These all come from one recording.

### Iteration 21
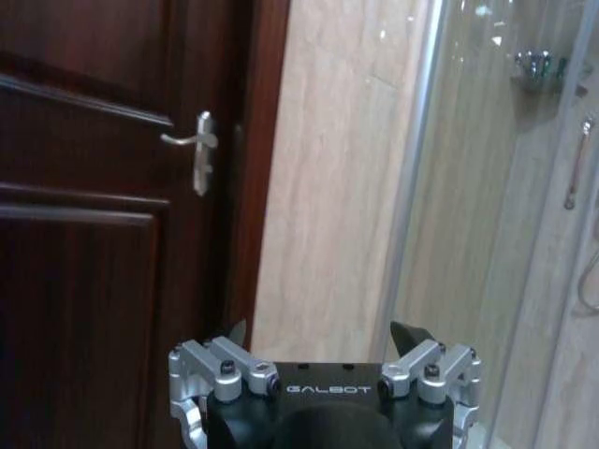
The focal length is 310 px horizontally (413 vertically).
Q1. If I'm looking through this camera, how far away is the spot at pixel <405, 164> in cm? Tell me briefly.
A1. Around 99.9 cm.


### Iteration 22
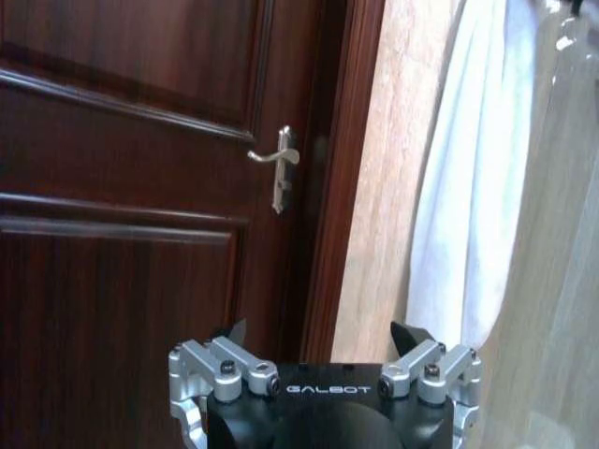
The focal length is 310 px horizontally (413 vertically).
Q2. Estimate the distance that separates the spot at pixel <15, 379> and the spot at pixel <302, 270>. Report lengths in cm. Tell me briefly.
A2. They're about 53.9 cm apart.

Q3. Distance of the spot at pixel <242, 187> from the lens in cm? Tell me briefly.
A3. 66.0 cm or so.

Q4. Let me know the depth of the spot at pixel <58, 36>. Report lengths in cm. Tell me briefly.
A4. Estimated at 46.9 cm.


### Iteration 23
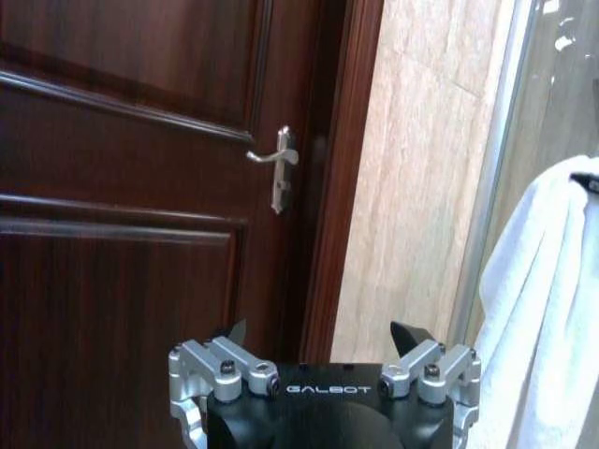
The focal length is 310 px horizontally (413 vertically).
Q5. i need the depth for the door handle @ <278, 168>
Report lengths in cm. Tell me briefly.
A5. I'd estimate 69.1 cm.

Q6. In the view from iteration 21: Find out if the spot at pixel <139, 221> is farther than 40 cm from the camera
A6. Yes.

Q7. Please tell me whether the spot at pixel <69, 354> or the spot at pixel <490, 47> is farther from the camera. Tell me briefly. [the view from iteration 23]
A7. The more distant is the spot at pixel <490, 47>.

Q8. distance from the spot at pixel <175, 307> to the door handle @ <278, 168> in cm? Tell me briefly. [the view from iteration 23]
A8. It's about 31.3 cm.

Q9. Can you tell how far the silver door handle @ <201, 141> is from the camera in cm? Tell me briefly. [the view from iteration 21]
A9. 72.1 cm.

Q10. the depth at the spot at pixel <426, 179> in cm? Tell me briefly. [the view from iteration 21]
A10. The camera is 96.5 cm from the spot at pixel <426, 179>.

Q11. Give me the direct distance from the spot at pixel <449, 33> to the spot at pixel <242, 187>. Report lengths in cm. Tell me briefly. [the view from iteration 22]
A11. approx 58.6 cm

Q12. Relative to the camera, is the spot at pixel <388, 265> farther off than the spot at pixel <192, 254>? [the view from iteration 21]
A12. Yes.

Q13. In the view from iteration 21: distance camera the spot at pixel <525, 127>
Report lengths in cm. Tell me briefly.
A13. The depth is 75.7 cm.

